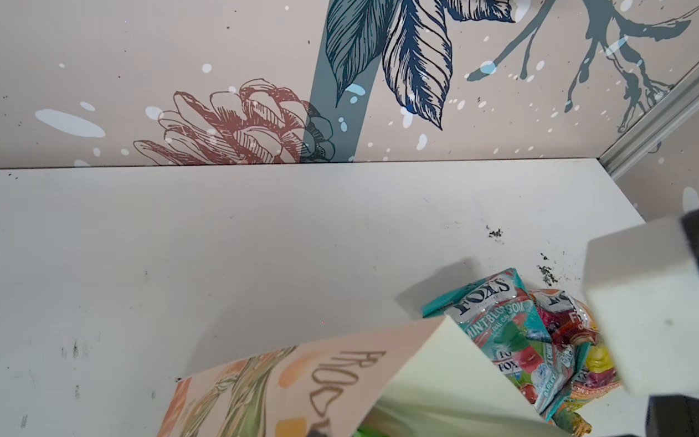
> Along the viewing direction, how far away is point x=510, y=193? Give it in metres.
0.642
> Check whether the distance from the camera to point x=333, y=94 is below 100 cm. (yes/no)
Yes.
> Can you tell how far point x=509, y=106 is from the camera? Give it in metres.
0.624
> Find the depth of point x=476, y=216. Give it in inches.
23.1
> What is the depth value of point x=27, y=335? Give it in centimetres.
32.5
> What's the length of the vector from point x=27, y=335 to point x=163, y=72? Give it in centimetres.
28.0
